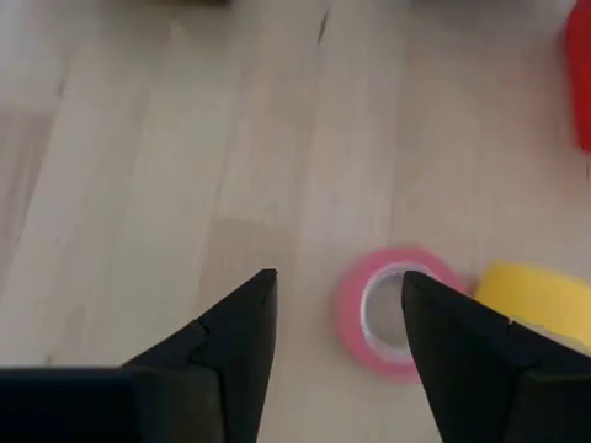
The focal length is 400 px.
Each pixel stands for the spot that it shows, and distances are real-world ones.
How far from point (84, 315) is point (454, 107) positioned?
222mm

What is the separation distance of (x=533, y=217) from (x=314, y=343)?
136mm

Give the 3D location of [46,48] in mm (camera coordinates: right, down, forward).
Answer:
(-136, -94, 220)

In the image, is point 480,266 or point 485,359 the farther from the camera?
point 480,266

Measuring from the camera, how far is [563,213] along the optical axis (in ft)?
0.70

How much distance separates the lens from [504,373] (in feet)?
0.20

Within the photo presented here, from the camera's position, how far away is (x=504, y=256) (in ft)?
0.68

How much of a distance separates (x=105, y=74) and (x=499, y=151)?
220 millimetres

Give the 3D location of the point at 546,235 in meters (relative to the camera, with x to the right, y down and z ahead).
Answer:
(0.135, 0.008, 0.211)

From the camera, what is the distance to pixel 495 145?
220 millimetres

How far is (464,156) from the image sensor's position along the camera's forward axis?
0.22 meters

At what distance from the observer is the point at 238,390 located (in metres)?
0.07

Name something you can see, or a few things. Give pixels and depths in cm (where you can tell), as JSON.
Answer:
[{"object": "pink tape ring", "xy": [388, 313]}, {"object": "wooden table", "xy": [99, 160], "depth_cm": 20.9}]

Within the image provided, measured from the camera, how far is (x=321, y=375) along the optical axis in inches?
7.53

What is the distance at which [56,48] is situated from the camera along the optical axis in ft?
0.72

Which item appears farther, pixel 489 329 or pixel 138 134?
pixel 138 134

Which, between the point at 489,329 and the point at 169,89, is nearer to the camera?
the point at 489,329

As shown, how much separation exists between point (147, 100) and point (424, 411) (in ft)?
0.70
